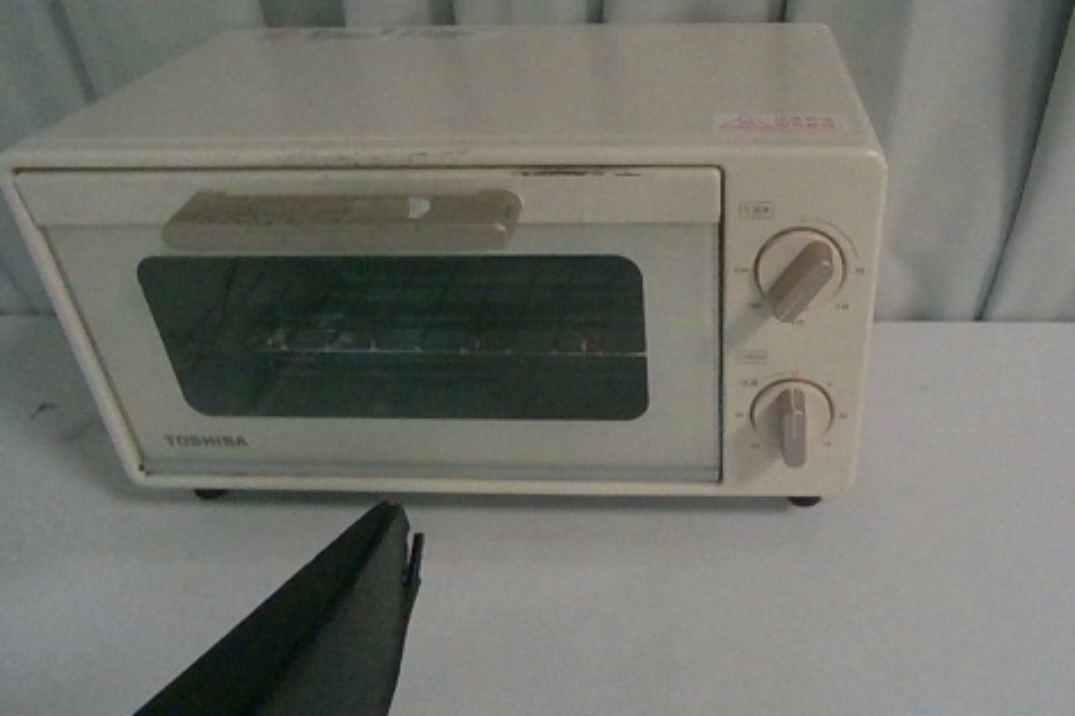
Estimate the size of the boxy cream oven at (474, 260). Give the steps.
Real span ≈ 35.9 cm
Endpoints: (35, 260), (874, 260)
Span in pixels = 874 − 35 = 839 px
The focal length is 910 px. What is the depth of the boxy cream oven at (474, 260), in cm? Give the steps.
Depth = focal length × real span / span in pixels = 910 × 35.9 / 839 = 38.9 cm
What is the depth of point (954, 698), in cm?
38.4
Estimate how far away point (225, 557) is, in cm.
45.4
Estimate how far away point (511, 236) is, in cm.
34.6
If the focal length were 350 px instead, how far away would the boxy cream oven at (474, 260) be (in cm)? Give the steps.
Depth = focal length × real span / span in pixels = 350 × 35.9 / 839 = 15.0 cm
